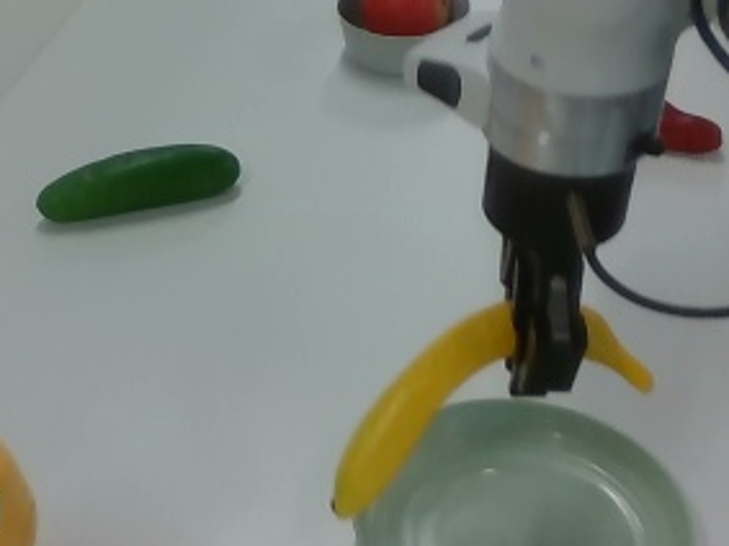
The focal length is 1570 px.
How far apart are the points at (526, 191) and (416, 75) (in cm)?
8.5
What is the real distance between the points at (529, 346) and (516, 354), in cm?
4.2
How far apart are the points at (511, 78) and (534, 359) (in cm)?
16.3
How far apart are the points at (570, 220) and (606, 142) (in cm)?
5.3
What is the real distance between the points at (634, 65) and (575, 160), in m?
0.056
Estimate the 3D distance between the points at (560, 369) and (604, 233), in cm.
8.6
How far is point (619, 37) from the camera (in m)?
0.718
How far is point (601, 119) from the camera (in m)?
0.744
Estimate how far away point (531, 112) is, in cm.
75.3
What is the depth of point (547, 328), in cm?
81.2
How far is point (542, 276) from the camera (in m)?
0.815
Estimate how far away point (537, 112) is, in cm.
75.1
